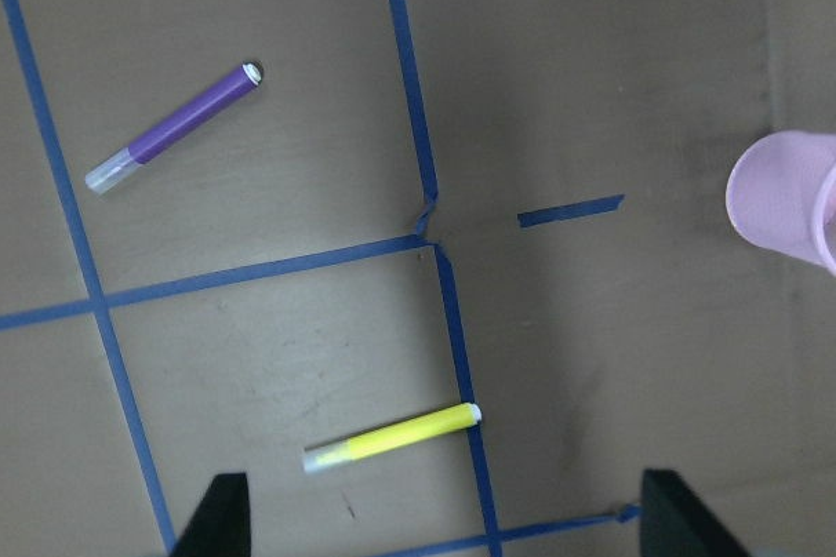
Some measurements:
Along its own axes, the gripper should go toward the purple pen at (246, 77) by 4.3 inches to the left and 5.5 inches up.
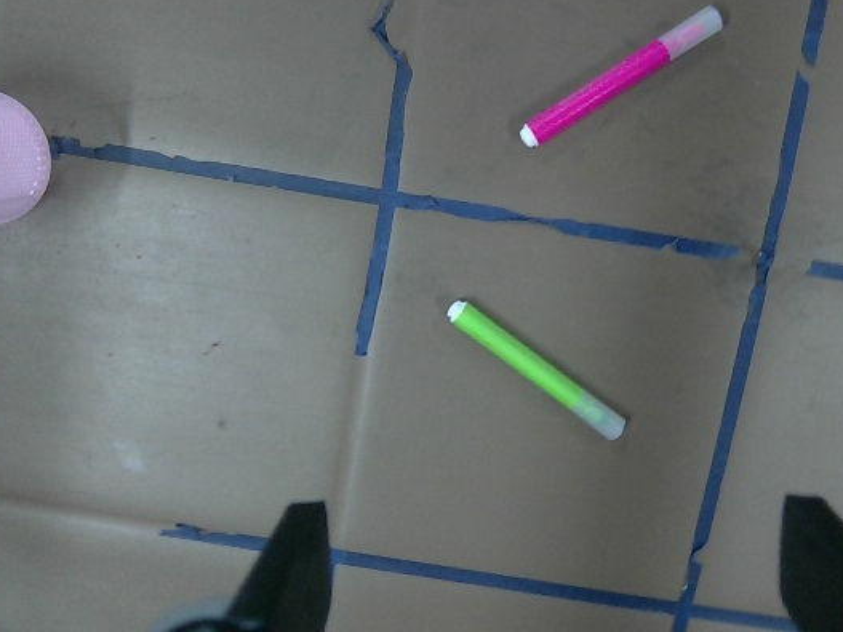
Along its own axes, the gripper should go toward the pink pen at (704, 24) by 4.3 inches to the right and 6.4 inches up.
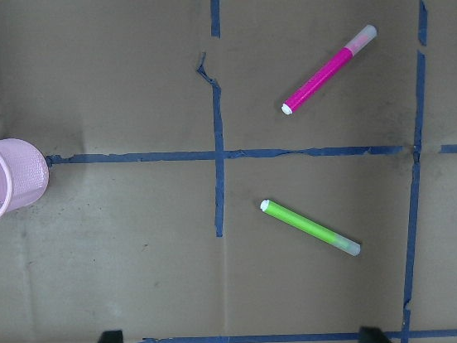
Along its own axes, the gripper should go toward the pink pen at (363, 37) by 6.3 inches to the right and 8.4 inches up.
